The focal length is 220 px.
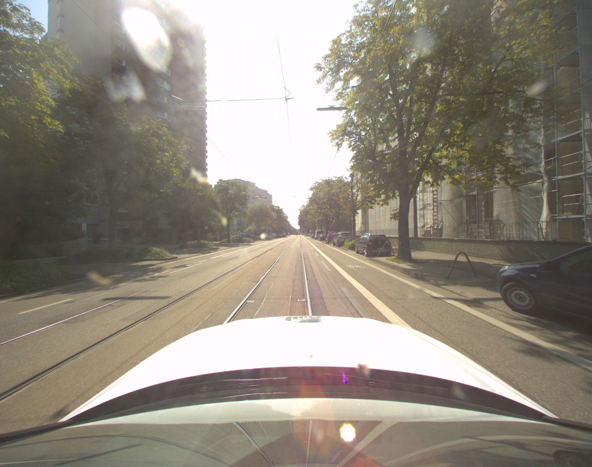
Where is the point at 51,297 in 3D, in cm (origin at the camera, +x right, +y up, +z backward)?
(-663, -171, -591)

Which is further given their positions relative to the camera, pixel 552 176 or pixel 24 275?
pixel 552 176

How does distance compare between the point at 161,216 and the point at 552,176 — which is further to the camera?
the point at 161,216

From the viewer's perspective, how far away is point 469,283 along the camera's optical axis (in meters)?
6.55

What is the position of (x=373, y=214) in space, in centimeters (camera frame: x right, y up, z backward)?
(1639, 399, -4975)

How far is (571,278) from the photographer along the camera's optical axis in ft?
11.5

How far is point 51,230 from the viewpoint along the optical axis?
22193 millimetres

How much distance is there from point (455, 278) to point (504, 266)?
2.61 metres

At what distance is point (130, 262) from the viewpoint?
12957 mm

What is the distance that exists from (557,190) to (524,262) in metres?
11.5

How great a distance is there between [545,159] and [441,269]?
1037cm

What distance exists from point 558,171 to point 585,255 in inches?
538

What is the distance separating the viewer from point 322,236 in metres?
45.0

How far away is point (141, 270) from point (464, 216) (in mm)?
24568

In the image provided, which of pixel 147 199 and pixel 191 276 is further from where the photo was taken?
pixel 147 199

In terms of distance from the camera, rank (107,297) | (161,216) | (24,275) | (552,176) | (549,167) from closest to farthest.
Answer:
(107,297) < (24,275) < (552,176) < (549,167) < (161,216)

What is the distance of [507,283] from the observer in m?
4.53

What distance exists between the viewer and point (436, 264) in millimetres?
9582

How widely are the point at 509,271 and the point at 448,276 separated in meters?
2.85

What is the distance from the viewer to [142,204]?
16288 millimetres

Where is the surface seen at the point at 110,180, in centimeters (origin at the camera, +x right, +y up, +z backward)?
(-1229, 328, -1437)

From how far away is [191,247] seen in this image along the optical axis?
25045 mm

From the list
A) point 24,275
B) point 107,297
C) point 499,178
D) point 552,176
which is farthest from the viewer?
point 552,176
